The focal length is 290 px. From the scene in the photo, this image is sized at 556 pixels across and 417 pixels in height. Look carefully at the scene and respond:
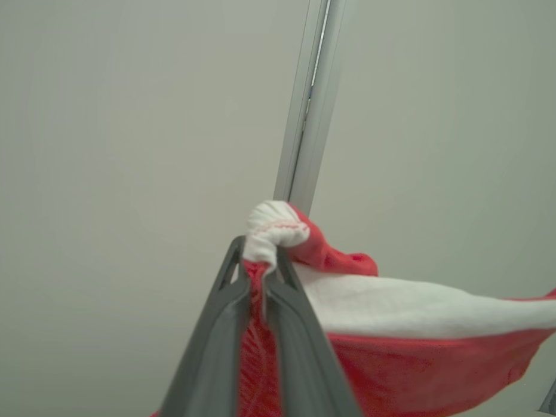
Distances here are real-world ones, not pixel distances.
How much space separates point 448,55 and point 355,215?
1.077 feet

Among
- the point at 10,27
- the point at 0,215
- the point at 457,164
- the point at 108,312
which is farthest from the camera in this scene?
the point at 457,164

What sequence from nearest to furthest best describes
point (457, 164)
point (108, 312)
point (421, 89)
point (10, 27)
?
point (10, 27), point (108, 312), point (421, 89), point (457, 164)

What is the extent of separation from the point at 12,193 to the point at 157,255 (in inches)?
8.18

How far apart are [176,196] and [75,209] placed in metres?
0.140

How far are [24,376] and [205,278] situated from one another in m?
0.323

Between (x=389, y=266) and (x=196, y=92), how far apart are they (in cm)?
48.1

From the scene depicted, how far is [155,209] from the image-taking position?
1.433 ft

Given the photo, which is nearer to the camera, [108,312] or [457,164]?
[108,312]

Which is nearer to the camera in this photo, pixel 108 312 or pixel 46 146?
pixel 46 146

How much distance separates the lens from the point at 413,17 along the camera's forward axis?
0.499 m

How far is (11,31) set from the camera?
332mm

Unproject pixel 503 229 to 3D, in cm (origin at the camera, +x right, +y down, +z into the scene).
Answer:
(52.7, 5.0, 69.6)

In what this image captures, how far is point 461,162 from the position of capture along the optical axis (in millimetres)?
607

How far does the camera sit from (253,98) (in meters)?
0.452

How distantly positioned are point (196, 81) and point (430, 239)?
1.768 ft

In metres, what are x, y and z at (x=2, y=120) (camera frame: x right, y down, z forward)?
(-0.348, -0.112, 0.347)

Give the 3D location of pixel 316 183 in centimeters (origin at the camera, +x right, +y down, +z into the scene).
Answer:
(6.4, -4.2, 50.7)

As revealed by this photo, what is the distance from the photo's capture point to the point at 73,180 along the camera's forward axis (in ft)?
1.279

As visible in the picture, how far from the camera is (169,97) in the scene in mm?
411

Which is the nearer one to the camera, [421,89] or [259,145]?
[259,145]

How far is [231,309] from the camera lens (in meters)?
0.070

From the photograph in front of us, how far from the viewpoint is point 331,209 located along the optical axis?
1.733 feet
